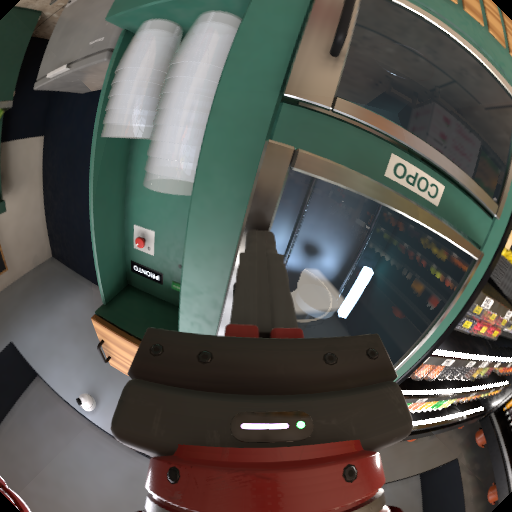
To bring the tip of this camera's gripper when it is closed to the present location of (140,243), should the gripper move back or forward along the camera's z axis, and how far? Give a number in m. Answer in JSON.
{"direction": "forward", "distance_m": 0.358}

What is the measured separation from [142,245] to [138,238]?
0.90 inches

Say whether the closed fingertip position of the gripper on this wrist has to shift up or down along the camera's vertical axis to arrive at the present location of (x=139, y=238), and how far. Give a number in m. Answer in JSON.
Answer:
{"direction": "up", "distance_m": 0.036}

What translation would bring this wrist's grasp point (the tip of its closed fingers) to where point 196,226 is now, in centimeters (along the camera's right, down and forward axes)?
(-8.8, -2.9, 12.2)

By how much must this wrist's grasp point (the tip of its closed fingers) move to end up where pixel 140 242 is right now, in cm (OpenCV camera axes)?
(-32.6, -2.5, 35.7)

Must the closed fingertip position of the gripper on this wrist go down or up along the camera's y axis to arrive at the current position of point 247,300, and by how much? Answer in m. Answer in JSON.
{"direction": "down", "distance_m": 0.033}

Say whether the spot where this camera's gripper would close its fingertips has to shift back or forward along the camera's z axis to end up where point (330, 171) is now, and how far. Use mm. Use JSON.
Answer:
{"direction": "back", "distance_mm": 23}

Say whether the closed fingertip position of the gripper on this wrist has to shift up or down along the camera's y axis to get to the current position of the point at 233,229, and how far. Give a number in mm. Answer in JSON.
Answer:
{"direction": "up", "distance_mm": 23}

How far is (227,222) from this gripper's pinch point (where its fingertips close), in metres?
0.123

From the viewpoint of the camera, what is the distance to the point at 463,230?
0.697 ft

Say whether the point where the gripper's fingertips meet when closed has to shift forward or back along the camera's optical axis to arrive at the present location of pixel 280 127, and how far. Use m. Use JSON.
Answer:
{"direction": "forward", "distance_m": 0.048}

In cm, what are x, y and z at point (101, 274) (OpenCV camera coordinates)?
(-43.8, 5.2, 48.1)

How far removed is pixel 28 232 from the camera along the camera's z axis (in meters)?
1.364

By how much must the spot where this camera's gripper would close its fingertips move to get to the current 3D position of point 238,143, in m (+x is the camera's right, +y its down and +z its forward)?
(-0.025, -0.125, 0.064)

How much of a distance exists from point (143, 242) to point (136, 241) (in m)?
0.025

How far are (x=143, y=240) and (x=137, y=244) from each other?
0.025 m

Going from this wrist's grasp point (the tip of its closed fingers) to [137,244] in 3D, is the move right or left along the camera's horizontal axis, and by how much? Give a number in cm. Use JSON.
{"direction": "left", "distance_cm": 33.8}

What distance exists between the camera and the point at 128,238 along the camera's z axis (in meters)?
0.555

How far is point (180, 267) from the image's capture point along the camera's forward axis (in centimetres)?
55.9

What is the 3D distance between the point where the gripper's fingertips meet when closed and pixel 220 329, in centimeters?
11.5
